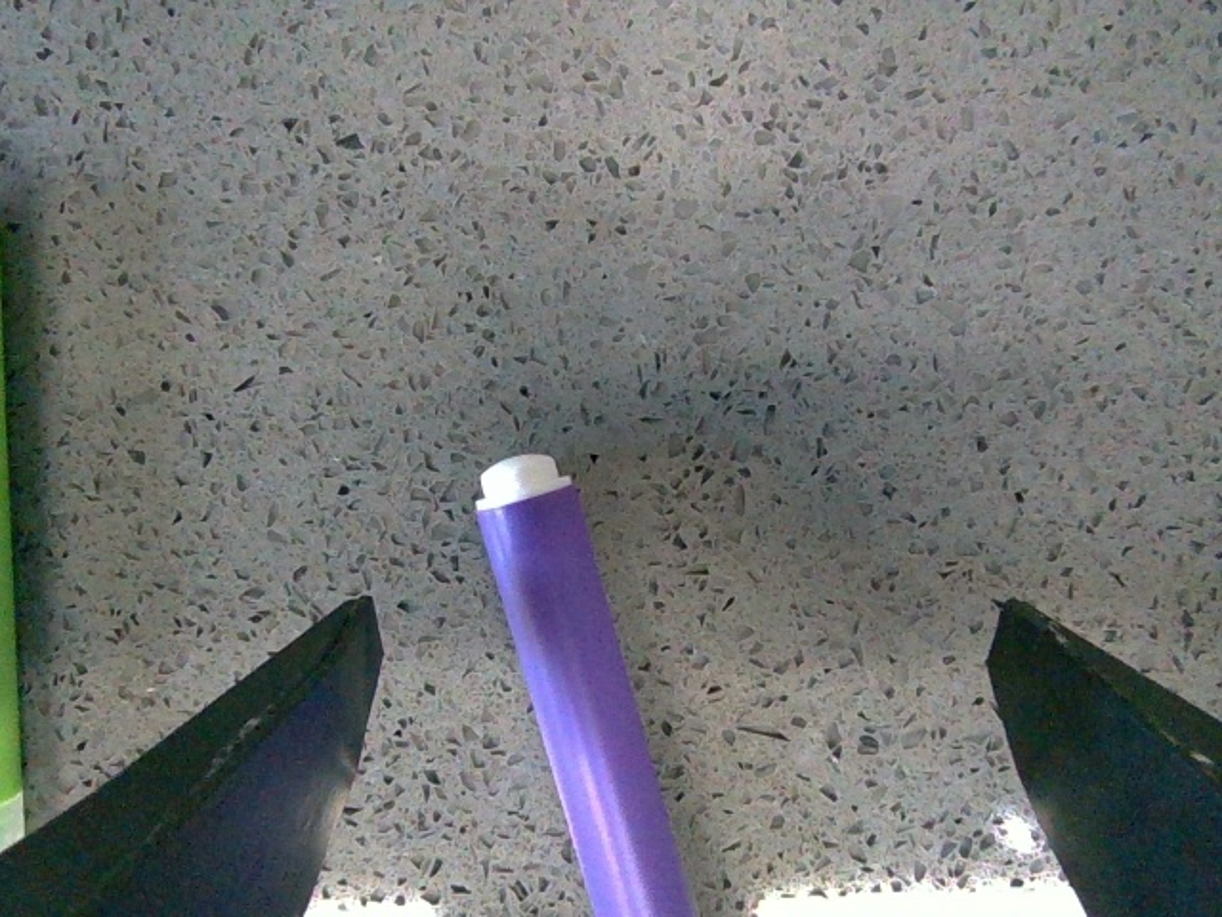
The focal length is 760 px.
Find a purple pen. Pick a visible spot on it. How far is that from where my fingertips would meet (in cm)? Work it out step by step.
Where the fingertips would meet: at (677, 630), depth ≈ 10.2 cm
Purple pen: at (531, 524), depth ≈ 11.4 cm
Forward = object depth - fingertip depth = 11.4 - 10.2 = 1.2 cm
Right of the fingertips ≈ -2.1 cm
Down from the fingertips ≈ -1.3 cm
Distance = √(forward² + right² + down²) = √(1.2² + (-2.1)² + (-1.3)²) = 2.7 cm
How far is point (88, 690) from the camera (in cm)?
12.9
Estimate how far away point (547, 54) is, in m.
0.127
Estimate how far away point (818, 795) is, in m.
0.128
